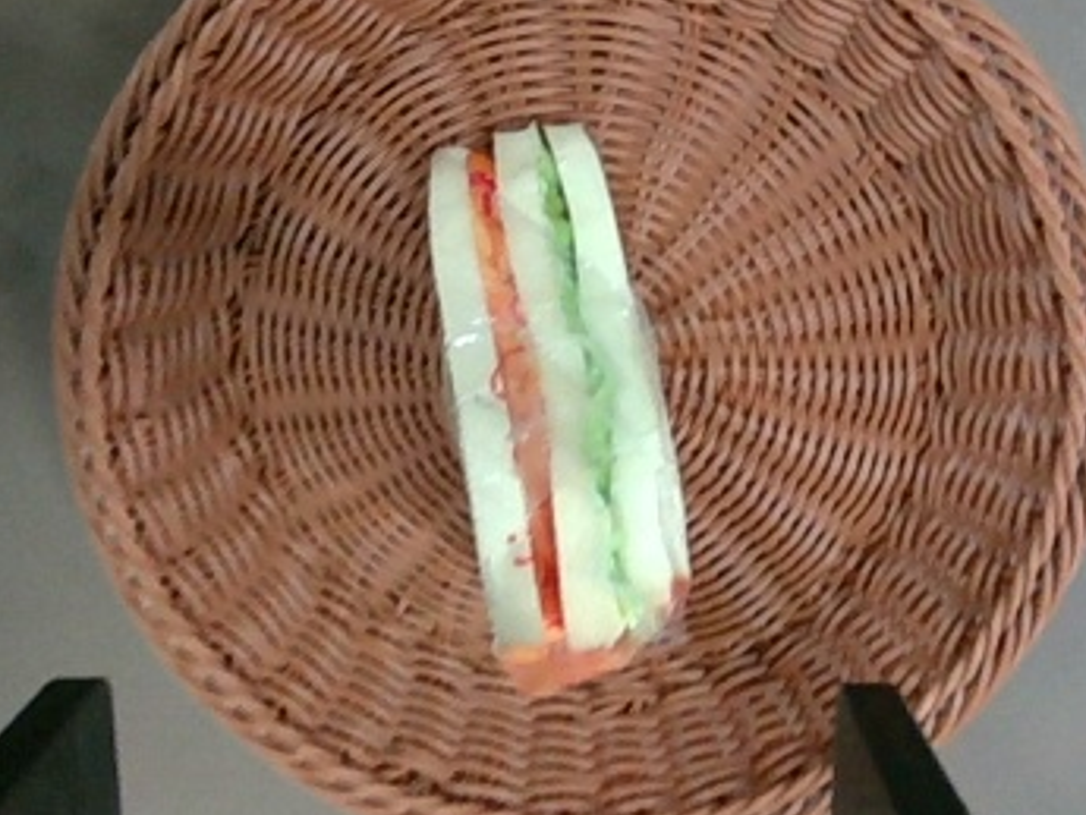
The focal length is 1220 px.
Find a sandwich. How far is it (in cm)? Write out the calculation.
Position in the image: (561, 432)
Edges: (458, 424), (659, 390)
Size in the image = sqrt((659 - 458)^2 + (424 - 390)^2) = 204 px
True size ≈ 5.0 cm
Depth = focal length * true size / size in the image = 1220 * 5.0 / 204 = 29.9 cm
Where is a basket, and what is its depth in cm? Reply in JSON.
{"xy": [870, 247], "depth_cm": 36.2}
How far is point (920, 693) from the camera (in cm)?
34.5
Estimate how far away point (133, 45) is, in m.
0.376
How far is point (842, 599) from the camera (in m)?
0.382
